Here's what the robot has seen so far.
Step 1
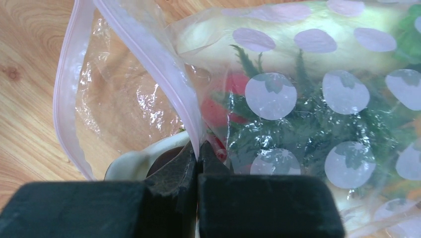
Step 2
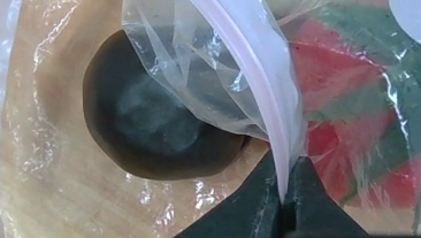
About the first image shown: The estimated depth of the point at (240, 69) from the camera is 13 cm.
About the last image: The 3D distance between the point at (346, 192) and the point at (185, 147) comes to 6 cm.
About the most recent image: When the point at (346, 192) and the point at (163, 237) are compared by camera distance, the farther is the point at (163, 237).
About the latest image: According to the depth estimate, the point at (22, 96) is 22 cm from the camera.
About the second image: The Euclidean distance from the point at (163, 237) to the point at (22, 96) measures 8 cm.
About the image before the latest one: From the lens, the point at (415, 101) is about 12 cm away.
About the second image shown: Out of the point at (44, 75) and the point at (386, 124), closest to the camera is the point at (386, 124).
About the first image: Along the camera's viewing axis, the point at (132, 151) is 19 cm out.
